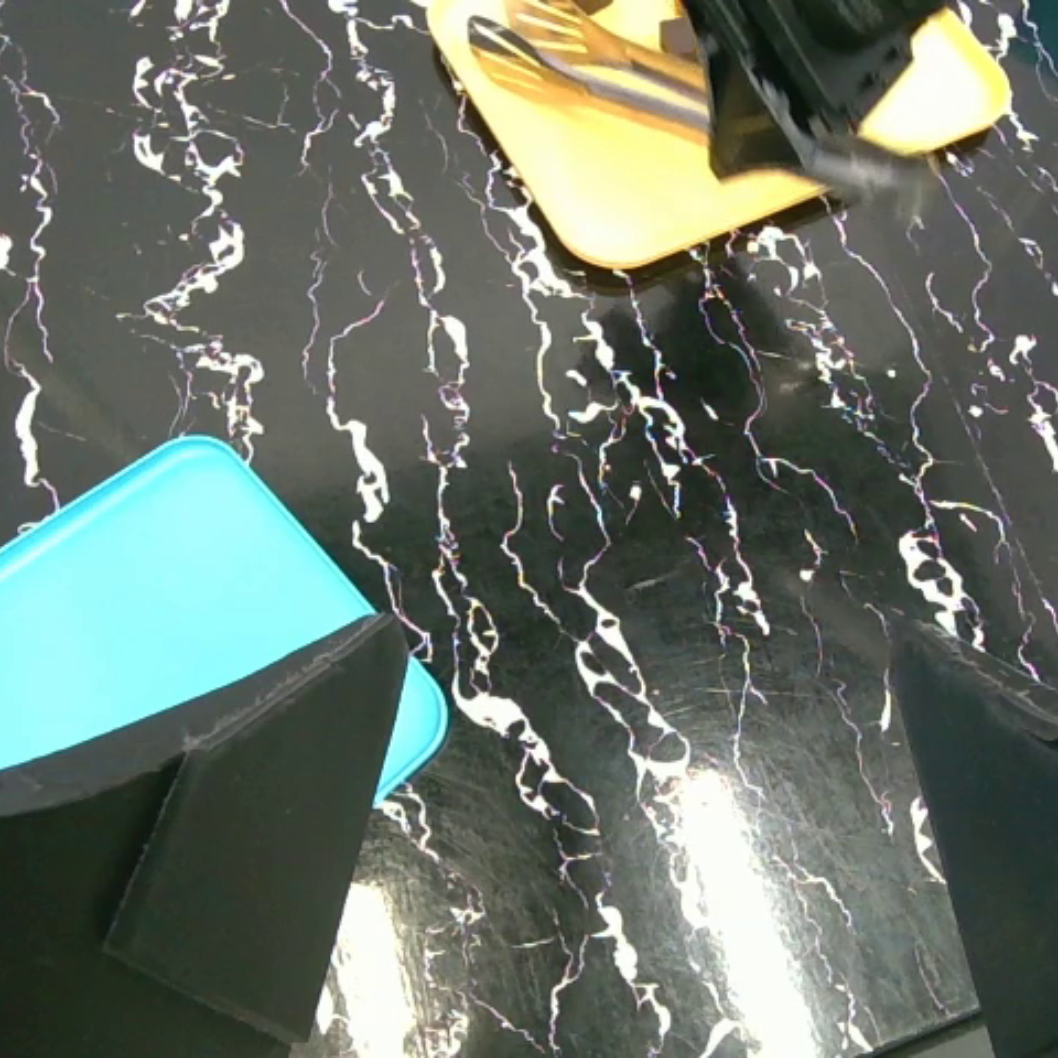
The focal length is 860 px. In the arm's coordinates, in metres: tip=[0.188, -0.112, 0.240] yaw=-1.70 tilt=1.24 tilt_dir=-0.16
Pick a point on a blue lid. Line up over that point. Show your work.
Blue lid: pixel (175, 583)
Going straight down, the gripper lands at: (587, 782)
Error right in the image ≈ -0.180 m
Error up in the image ≈ 0.076 m
Image right, in the arm's axes = (cos(yaw), sin(yaw)) = (cos(-1.70), sin(-1.70)) = (-0.129, -0.992)
Image up, in the arm's axes = (-sin(yaw), cos(yaw)) = (0.992, -0.129)
Move = error right × image right + error up × image up = -0.180 × (-0.129, -0.992) + 0.076 × (0.992, -0.129) = (0.099, 0.169) m
New position = tip + move = (0.188, -0.112) + (0.099, 0.169) = (0.287, 0.057) m
Length of the move = √(0.099² + 0.169²) = 0.196 m
Already lined up (within 0.02 m)? 0.196 ≥ 0.02, so no
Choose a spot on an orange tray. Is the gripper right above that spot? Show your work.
Orange tray: pixel (629, 192)
Going straight down, the gripper lands at: (587, 782)
Error right in the image ≈ 0.009 m
Error up in the image ≈ 0.312 m
Image right, in the arm's axes = (cos(yaw), sin(yaw)) = (cos(-1.70), sin(-1.70)) = (-0.129, -0.992)
Image up, in the arm's axes = (-sin(yaw), cos(yaw)) = (0.992, -0.129)
Move = error right × image right + error up × image up = 0.009 × (-0.129, -0.992) + 0.312 × (0.992, -0.129) = (0.308, -0.049) m
New position = tip + move = (0.188, -0.112) + (0.308, -0.049) = (0.496, -0.161) m
Length of the move = √(0.308² + (-0.049)²) = 0.312 m
Lined up (within 0.02 m)? 0.312 ≥ 0.02, so no
